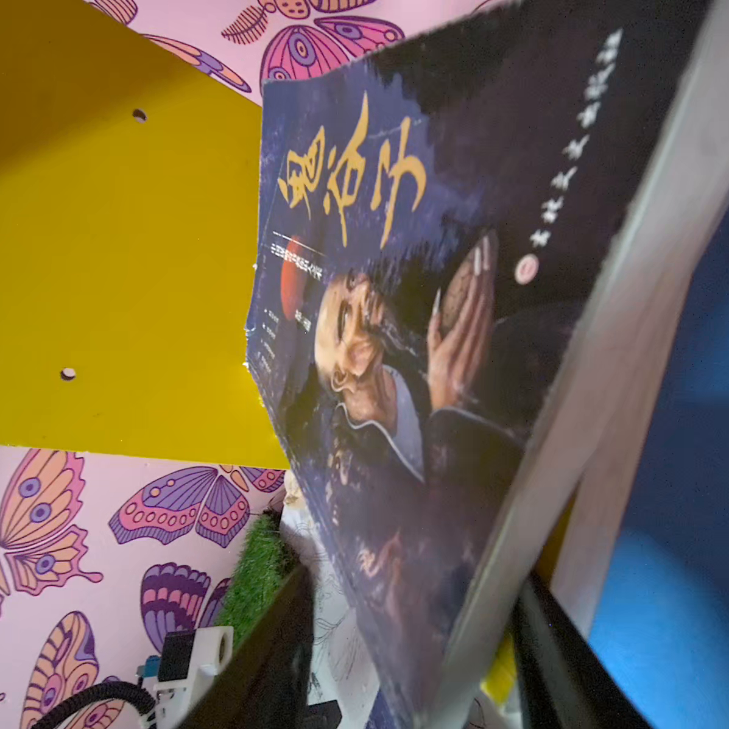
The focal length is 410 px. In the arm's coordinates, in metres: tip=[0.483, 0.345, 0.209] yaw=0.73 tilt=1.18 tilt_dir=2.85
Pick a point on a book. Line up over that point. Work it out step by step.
Book: pixel (500, 176)
Spot straight below the gripper: (405, 591)
Error right in the image ≈ 0.050 m
Error up in the image ≈ 0.068 m
Image right, in the arm's axes = (cos(yaw), sin(yaw)) = (cos(0.73), sin(0.73)) = (0.745, 0.667)
Image up, in the arm's axes = (-sin(yaw), cos(yaw)) = (-0.667, 0.745)
Move = error right × image right + error up × image up = 0.050 × (0.745, 0.667) + 0.068 × (-0.667, 0.745) = (-0.008, 0.084) m
New position = tip + move = (0.483, 0.345) + (-0.008, 0.084) = (0.475, 0.429) m
Length of the move = √((-0.008)² + 0.084²) = 0.084 m
Lined up before moving (within 0.02 m)? 0.084 ≥ 0.02, so no
